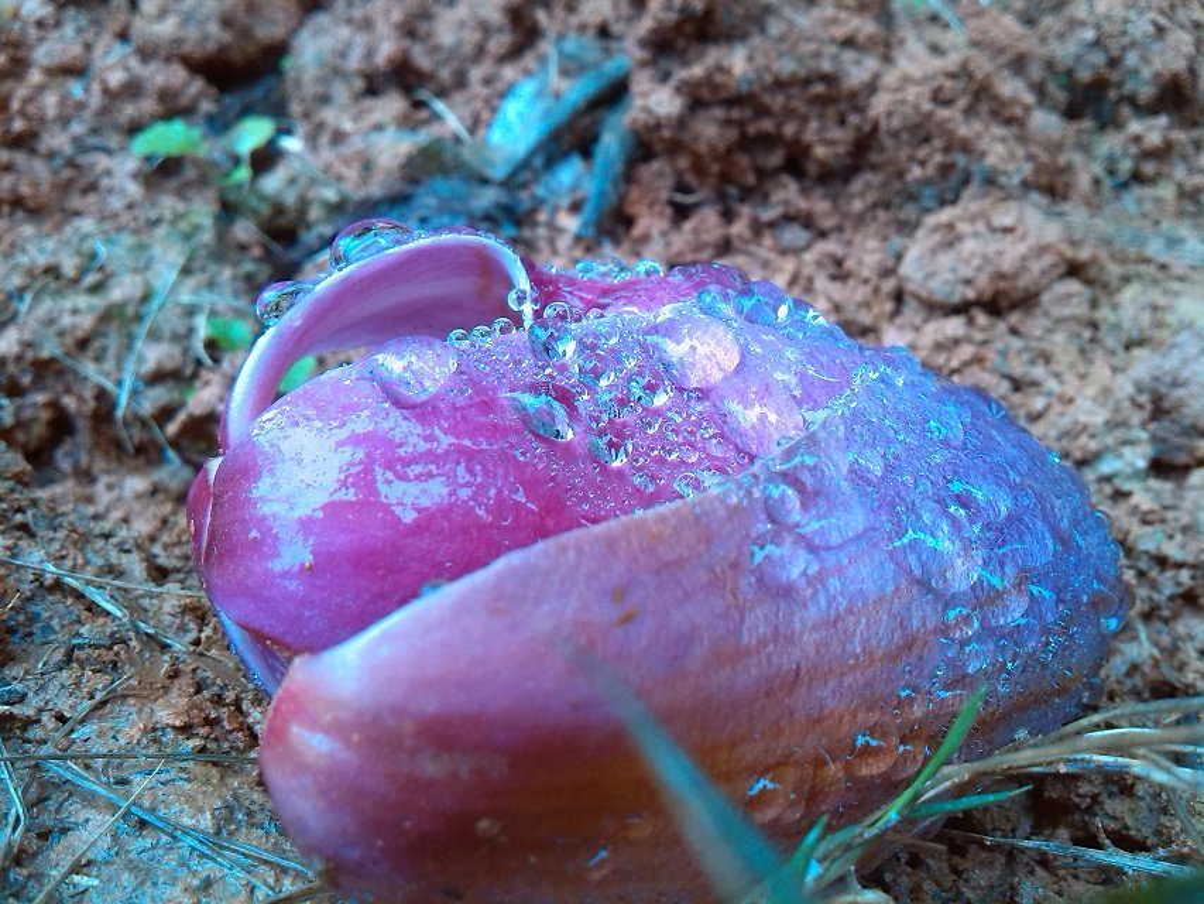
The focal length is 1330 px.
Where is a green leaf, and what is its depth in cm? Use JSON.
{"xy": [936, 757], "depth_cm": 8.2}
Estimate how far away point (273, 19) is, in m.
0.169
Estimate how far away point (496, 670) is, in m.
0.073
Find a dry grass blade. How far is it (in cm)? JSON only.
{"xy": [185, 832], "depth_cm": 9.3}
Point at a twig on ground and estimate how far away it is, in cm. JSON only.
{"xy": [140, 339], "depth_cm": 13.8}
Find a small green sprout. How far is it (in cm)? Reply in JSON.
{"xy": [208, 147], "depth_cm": 15.9}
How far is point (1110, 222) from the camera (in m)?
0.144
